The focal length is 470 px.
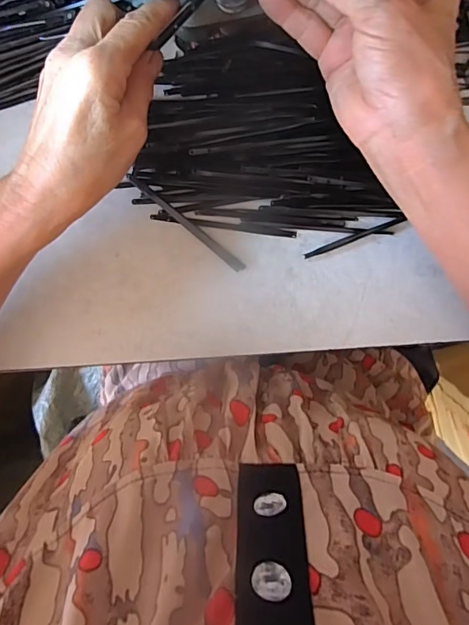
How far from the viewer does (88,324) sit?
33.2cm

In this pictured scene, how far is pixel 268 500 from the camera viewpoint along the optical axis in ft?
0.791

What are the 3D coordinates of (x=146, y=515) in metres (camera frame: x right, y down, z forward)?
(-0.043, 0.092, 0.238)

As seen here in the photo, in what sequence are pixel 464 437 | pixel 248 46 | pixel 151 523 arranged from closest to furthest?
pixel 151 523 < pixel 248 46 < pixel 464 437

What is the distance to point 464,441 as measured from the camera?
0.977 metres

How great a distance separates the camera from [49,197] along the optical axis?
0.210 m

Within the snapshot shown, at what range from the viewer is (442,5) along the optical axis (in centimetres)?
20.9

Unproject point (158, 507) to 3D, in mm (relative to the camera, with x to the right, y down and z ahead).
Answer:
(-38, 90, 242)

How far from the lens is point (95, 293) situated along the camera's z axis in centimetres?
32.8

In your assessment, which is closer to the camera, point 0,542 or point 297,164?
point 0,542

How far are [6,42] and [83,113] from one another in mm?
156

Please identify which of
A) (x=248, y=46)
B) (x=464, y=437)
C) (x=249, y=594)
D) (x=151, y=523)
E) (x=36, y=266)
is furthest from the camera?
(x=464, y=437)

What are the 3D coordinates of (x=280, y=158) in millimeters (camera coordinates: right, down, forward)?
(30, -102, 296)

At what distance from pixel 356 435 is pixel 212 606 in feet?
0.400

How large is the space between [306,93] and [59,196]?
17.3 centimetres

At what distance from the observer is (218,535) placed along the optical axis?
9.05 inches

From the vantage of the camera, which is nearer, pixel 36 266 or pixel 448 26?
pixel 448 26

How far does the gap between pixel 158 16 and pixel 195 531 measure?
24.8 centimetres

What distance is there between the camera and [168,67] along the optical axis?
0.295m

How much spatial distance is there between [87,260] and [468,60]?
288mm

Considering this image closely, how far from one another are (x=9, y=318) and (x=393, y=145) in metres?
0.273

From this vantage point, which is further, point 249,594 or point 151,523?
point 151,523

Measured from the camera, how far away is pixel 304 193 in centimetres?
30.5
